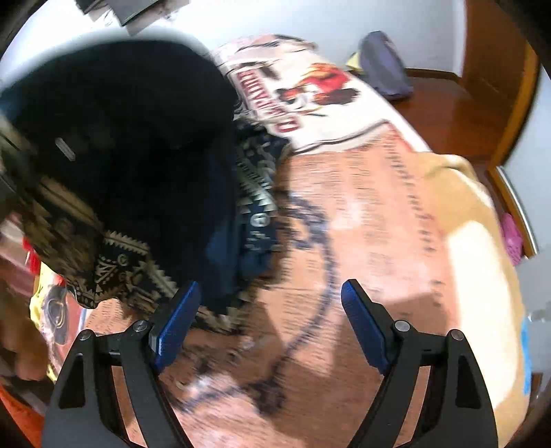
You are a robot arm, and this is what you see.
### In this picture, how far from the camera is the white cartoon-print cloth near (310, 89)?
34.1 centimeters

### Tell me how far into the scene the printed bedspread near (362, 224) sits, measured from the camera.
18.1 centimeters

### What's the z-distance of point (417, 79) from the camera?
100.0 centimeters

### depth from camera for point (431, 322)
11.9 centimeters

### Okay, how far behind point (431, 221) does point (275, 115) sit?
14.2 centimeters

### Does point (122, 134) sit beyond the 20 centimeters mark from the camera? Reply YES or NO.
NO

